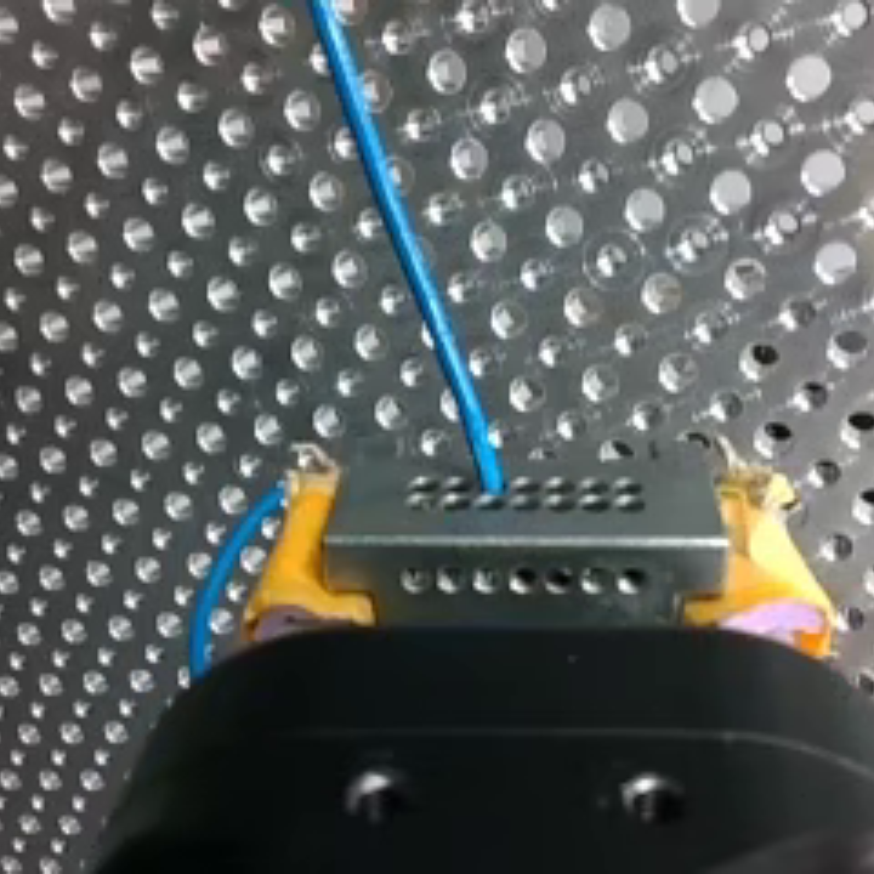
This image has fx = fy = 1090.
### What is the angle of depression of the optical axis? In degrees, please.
58

